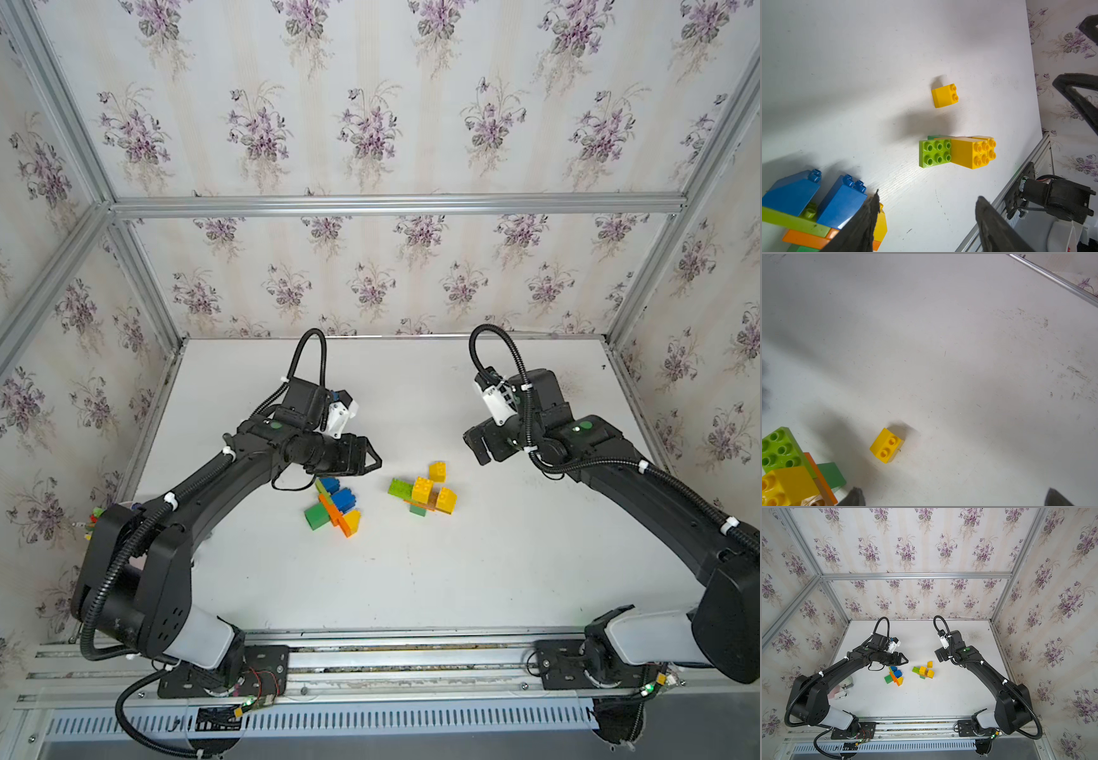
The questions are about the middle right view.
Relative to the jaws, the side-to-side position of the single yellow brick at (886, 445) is 8 cm left.
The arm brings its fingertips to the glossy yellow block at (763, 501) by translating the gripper 15 cm left, 4 cm down and 3 cm forward.
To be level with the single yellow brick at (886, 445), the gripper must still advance 11 cm.
